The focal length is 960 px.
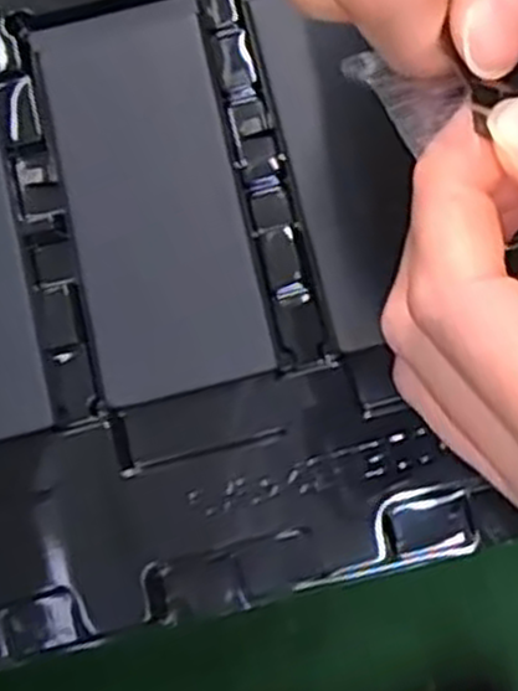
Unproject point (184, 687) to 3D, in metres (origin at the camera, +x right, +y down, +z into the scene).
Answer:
(-0.022, 0.102, 0.306)

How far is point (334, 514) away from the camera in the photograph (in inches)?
9.81

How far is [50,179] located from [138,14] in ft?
0.174

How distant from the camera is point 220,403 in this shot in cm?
25.9

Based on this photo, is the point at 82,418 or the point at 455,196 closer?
the point at 455,196

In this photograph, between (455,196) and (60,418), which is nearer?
(455,196)

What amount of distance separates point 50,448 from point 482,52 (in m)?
0.159

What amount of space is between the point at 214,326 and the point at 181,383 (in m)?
0.017

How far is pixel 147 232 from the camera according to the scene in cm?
26.7

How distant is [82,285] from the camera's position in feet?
0.873

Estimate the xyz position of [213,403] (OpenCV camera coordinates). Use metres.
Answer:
(-0.012, 0.015, 0.259)

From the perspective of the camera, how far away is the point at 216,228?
26.4 centimetres

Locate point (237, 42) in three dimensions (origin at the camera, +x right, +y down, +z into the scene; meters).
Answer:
(-0.006, -0.085, 0.265)

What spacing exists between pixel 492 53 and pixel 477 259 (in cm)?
3.7

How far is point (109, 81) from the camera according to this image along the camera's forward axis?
0.269 metres

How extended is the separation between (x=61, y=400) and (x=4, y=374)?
0.018 meters

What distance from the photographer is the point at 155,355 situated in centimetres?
26.3

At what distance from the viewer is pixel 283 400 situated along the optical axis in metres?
0.256

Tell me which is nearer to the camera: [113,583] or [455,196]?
[455,196]

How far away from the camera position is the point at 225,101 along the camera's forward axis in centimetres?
26.7

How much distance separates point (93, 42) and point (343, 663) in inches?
7.85
